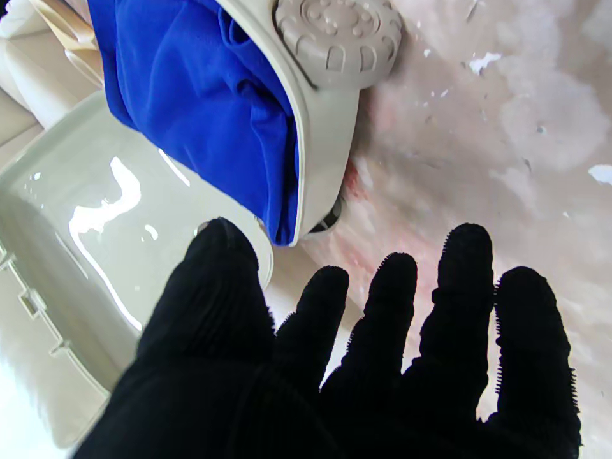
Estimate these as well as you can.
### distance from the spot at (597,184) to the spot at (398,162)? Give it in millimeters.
approx. 108 mm

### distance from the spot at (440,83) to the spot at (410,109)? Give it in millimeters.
approx. 25 mm

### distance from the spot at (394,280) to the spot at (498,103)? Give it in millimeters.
approx. 92 mm

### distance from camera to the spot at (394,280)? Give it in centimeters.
approx. 13.8 cm

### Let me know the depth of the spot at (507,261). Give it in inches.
approx. 8.1 in

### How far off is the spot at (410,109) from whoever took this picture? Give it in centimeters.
approx. 19.2 cm

